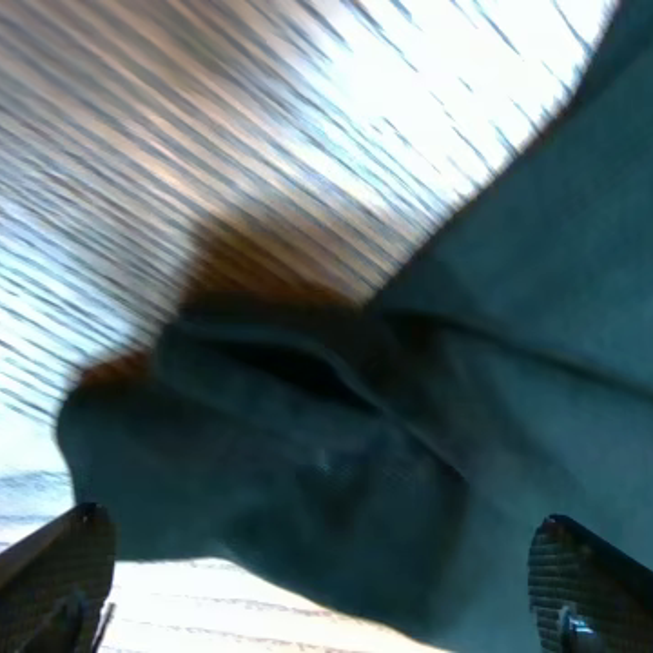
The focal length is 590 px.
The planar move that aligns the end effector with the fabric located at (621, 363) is 6.6 cm to the right and 0.8 cm up.
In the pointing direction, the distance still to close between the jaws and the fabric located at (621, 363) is 4.2 cm.
